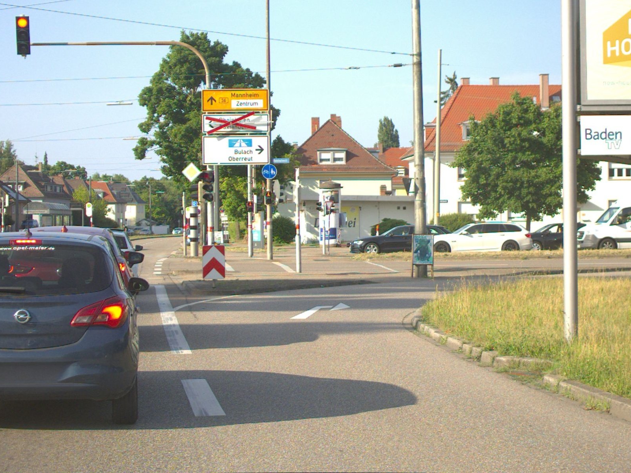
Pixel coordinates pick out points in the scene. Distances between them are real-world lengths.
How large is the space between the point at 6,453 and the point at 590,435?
4414 mm

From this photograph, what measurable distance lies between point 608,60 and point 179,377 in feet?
20.4

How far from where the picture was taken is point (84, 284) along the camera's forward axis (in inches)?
388

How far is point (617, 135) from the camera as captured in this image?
51.4ft

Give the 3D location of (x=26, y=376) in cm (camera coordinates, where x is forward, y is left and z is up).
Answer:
(981, 210, -101)

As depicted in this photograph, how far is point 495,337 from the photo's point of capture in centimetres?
1680

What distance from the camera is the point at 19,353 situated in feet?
31.9

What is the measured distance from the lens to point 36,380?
9820mm

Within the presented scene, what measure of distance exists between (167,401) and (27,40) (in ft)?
95.3

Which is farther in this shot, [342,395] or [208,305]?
[208,305]

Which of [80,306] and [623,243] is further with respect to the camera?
[623,243]

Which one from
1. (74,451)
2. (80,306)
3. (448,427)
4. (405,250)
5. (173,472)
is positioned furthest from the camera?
(405,250)

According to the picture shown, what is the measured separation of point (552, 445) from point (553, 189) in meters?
70.9

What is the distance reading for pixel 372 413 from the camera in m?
11.3

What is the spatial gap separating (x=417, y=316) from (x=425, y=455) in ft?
47.5

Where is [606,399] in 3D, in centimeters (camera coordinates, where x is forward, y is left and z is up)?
(1188, -256, -142)

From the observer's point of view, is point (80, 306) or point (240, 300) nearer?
point (80, 306)

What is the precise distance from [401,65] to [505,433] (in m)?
29.6

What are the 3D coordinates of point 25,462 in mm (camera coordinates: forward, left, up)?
(8797, 1887, -1459)

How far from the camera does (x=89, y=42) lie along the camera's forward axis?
39.7 metres

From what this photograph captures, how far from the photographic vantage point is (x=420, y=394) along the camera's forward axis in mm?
12675

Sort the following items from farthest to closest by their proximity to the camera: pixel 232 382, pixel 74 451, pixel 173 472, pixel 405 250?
pixel 405 250 → pixel 232 382 → pixel 74 451 → pixel 173 472

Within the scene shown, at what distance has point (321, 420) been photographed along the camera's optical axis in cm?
1088
